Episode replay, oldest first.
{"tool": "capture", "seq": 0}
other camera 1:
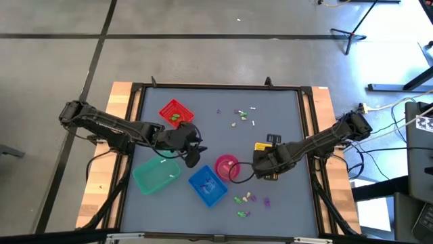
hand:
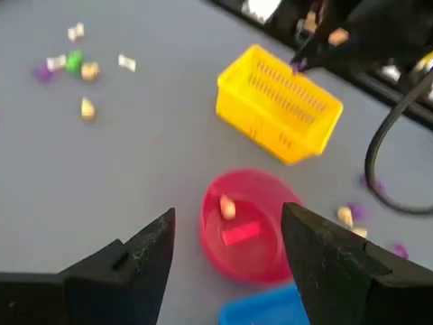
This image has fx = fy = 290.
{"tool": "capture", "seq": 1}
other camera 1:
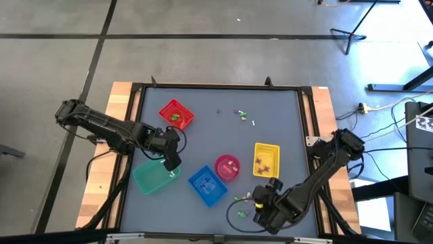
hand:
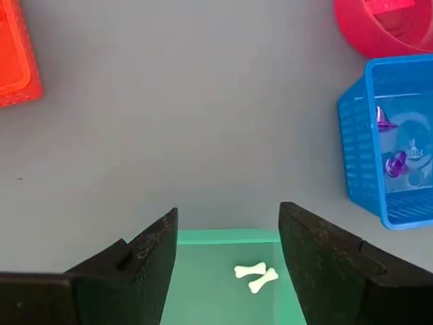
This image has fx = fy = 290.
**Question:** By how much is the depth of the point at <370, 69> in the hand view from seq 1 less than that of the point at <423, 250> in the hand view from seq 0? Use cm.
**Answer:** 20.8 centimeters

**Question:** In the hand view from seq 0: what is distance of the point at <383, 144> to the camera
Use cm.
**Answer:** about 49.7 centimeters

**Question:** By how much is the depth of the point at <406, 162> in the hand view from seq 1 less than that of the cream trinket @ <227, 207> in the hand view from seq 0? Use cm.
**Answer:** 5.9 centimeters

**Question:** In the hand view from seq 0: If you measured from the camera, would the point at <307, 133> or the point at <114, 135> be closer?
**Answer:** the point at <114, 135>

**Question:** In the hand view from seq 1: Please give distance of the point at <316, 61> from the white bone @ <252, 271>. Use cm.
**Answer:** about 18.4 centimeters

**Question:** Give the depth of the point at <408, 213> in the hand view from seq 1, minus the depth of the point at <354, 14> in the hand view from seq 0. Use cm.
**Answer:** -3.8 centimeters

